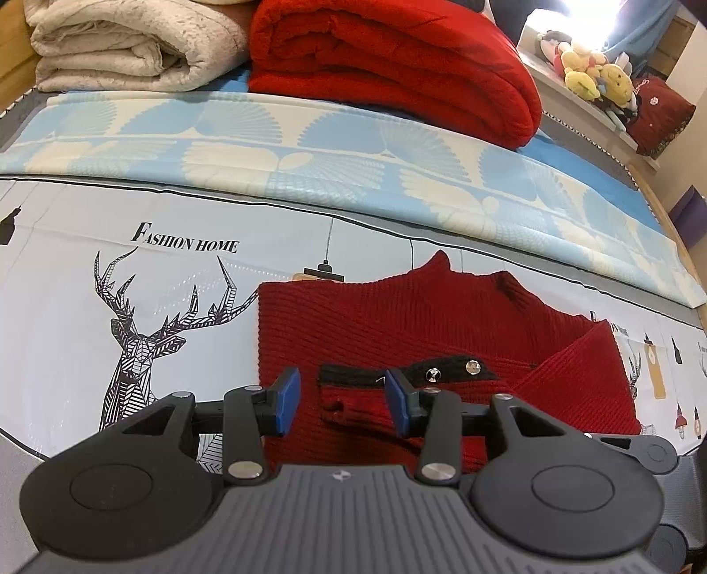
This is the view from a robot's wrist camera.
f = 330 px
(1) So how far is the folded red blanket at (x=397, y=66) from the small dark red knitted sweater at (x=397, y=327)?
Options: 249 millimeters | 442 millimeters | 786 millimeters | 140 millimeters
Solution: 442 millimeters
(2) So how far is the pale printed cloth at (x=66, y=286) from the deer drawing at (x=142, y=341)?
Options: 58 millimeters | 83 millimeters | 172 millimeters | 120 millimeters
Solution: 120 millimeters
(3) So how far is the spot at (x=371, y=281) from the spot at (x=476, y=32)?
Options: 742 millimeters | 462 millimeters | 1192 millimeters
Solution: 462 millimeters
